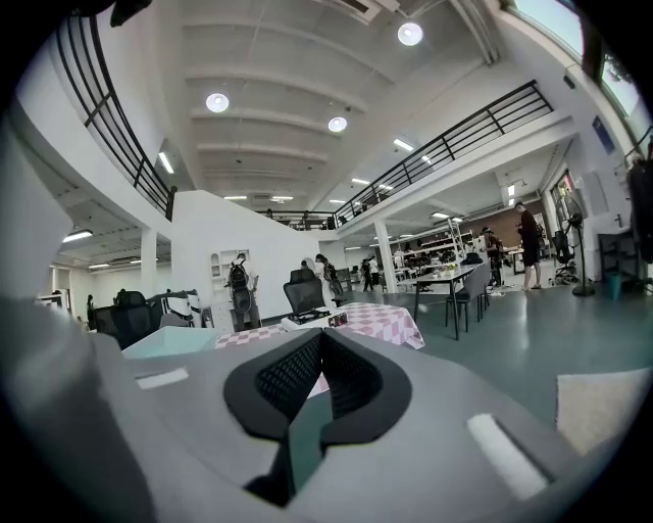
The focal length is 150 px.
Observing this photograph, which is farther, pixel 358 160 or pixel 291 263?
pixel 358 160

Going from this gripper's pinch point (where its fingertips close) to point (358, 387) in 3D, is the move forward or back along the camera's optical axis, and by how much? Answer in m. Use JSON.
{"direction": "back", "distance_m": 0.044}

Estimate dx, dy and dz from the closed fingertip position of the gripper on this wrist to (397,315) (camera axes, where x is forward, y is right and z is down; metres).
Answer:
(0.770, 0.456, 0.314)

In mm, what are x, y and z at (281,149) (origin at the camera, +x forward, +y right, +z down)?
(5524, -1827, -4416)

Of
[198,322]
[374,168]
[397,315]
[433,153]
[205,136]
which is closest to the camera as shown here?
[397,315]

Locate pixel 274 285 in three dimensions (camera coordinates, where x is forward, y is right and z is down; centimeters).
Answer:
(386.8, -130.8, 76.0)

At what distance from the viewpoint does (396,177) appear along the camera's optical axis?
14.117 ft

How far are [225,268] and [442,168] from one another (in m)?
5.40

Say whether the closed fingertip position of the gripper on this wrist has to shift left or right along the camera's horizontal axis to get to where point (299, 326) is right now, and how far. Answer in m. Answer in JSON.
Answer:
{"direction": "left", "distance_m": 0.128}

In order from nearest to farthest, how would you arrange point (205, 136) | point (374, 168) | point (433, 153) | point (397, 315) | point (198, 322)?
point (397, 315) → point (198, 322) → point (433, 153) → point (205, 136) → point (374, 168)

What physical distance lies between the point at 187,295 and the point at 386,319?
3.21 meters

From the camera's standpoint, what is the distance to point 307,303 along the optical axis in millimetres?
1904

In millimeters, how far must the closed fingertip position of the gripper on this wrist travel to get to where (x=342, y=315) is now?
847

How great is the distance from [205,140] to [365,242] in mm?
7930

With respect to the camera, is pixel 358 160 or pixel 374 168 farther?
pixel 374 168

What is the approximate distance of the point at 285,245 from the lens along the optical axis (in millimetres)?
4165

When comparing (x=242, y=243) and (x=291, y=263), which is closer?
(x=242, y=243)

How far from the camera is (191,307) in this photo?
2.51m

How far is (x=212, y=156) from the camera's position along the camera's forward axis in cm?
478.0

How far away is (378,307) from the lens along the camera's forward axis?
1.10 m

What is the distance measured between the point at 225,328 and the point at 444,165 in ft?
19.12

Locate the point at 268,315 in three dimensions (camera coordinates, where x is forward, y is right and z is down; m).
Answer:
(3.688, -1.446, 1.509)

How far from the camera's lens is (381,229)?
177.72 inches

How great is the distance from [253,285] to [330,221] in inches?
183.85

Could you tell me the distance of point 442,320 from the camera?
201.9 cm

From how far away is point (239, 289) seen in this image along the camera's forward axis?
2.66 meters

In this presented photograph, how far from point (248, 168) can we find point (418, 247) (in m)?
7.57
